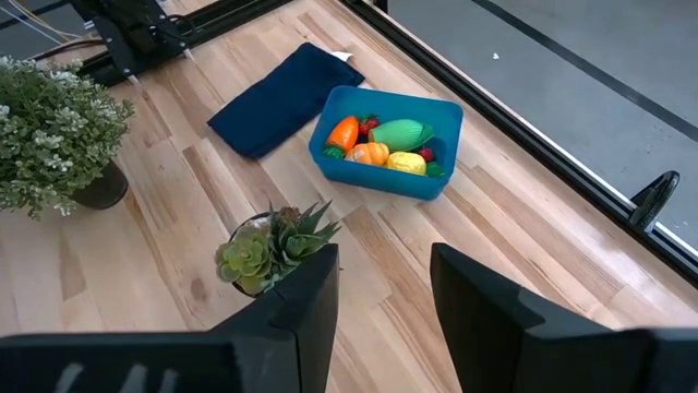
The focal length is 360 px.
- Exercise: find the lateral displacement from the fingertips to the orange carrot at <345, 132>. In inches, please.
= 1 left
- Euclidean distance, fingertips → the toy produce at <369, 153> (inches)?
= 14
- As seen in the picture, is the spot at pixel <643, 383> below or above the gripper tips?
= below
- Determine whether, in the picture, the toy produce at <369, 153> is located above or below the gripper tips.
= above
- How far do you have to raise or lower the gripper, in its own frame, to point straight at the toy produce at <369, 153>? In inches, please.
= 2 down
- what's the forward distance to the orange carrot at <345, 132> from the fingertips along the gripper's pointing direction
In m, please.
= 0.41
